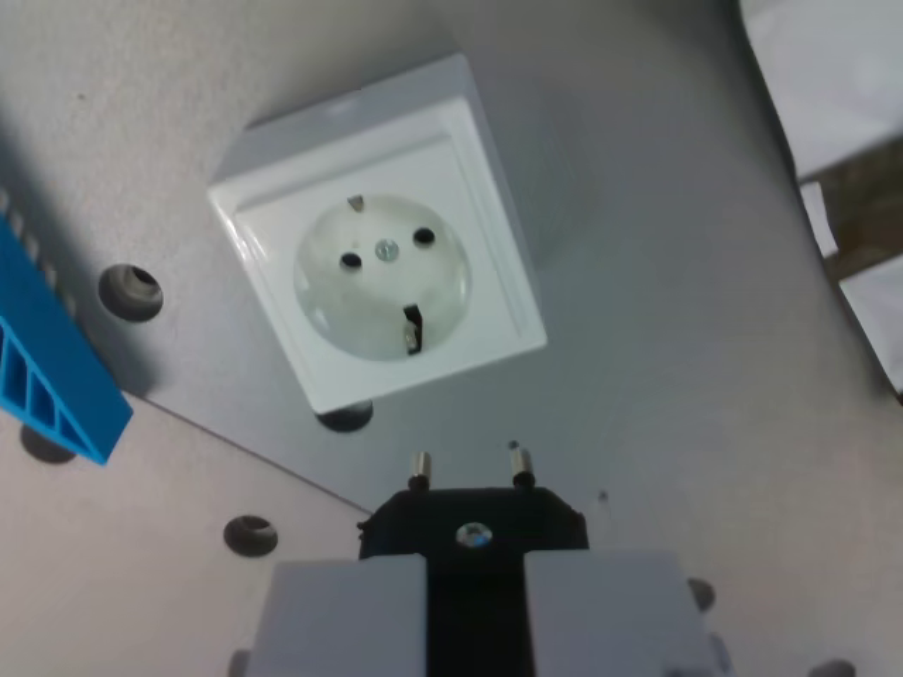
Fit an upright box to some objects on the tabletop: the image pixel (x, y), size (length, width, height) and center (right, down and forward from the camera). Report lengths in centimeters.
white power socket: [376, 230]; [6.1, 5.9, 5.0]; [-1.5, -2.7, 21.3] cm

